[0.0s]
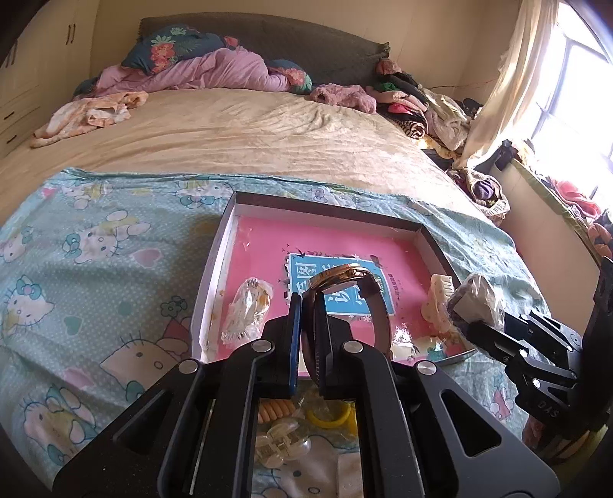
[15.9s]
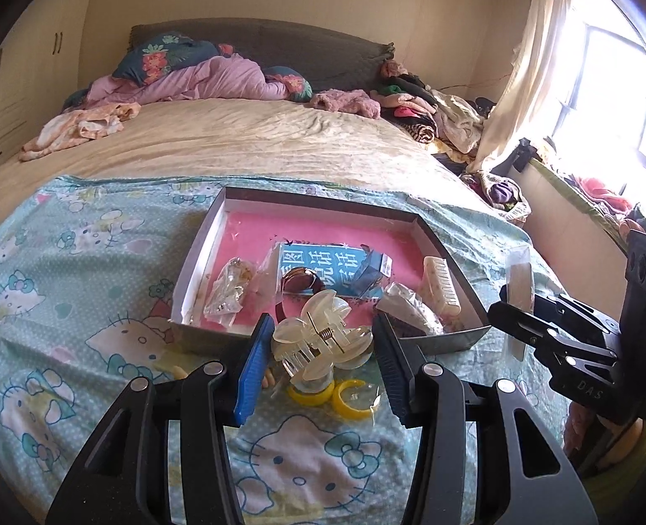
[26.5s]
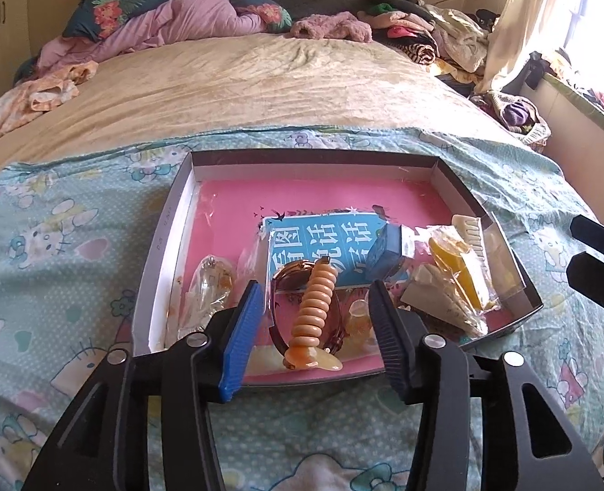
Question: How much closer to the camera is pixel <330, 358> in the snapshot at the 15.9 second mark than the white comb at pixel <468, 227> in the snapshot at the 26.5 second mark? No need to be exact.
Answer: 11 centimeters

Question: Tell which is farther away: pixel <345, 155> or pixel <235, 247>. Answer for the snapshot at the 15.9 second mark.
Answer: pixel <345, 155>

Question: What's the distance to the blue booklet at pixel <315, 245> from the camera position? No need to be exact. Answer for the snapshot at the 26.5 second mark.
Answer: ~24 centimeters

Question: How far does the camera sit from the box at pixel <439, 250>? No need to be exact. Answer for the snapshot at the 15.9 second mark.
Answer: ~33 centimeters

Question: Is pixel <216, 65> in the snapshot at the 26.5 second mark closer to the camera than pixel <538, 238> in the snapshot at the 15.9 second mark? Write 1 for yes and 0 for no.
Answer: 1

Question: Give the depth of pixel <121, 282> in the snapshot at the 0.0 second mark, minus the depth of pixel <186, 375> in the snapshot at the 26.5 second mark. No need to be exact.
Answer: 12 centimeters

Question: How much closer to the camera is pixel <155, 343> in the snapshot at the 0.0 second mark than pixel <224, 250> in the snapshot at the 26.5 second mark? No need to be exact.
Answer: 6 centimeters

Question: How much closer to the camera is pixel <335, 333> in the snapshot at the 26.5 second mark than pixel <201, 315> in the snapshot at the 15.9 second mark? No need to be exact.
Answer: 3 centimeters

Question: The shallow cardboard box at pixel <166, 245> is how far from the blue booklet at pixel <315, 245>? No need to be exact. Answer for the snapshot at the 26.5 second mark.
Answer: ~12 centimeters

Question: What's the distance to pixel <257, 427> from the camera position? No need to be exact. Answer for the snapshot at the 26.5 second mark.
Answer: ~14 centimeters

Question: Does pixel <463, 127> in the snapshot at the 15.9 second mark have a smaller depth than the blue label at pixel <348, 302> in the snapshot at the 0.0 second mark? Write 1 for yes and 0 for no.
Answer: 0

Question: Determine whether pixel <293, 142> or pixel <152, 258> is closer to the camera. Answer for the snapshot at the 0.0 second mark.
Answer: pixel <152, 258>

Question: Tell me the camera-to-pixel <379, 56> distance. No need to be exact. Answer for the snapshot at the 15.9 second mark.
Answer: ~151 centimeters

